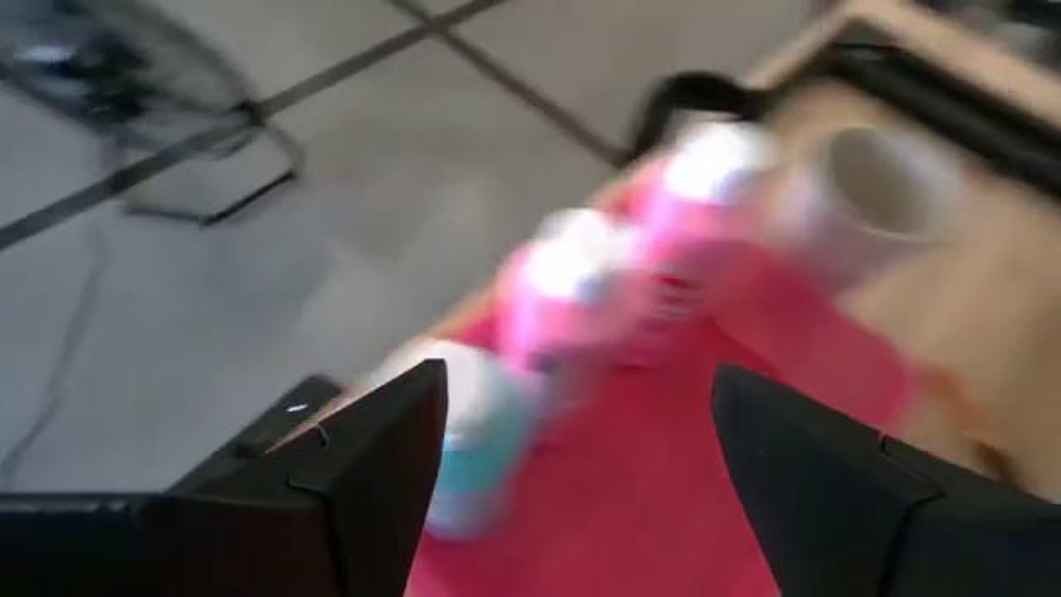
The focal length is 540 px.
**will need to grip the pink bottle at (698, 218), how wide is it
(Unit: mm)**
Approx. 48 mm

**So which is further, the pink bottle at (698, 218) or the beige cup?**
The beige cup

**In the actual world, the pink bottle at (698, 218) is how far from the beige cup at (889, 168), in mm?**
Approx. 170 mm

